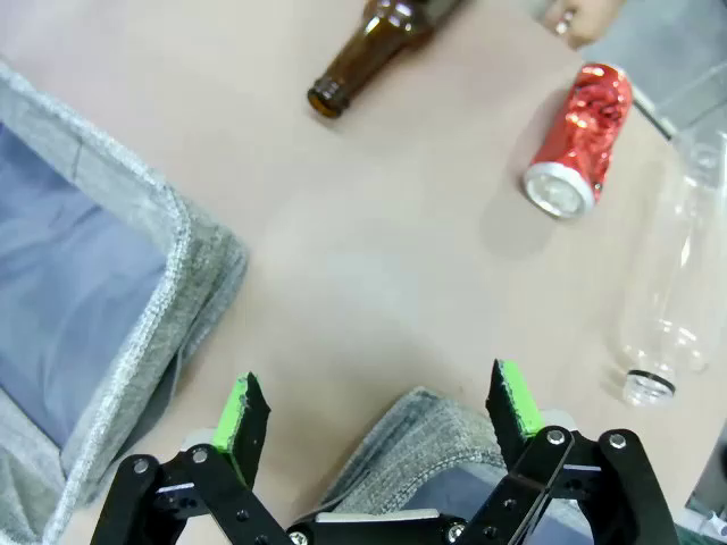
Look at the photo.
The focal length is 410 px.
depth of the red can seen at (x=579, y=135)	0.24 m
depth at the brown bottle seen at (x=382, y=51)	0.23 m
depth reading for the surface at (x=89, y=379)	0.22 m
straight-line distance the brown bottle seen at (x=382, y=51) to the surface at (x=441, y=214)	0.11 m
the surface at (x=553, y=145) distance from the red can seen at (x=579, y=135)	0.02 m
depth at the surface at (x=423, y=433)	0.20 m
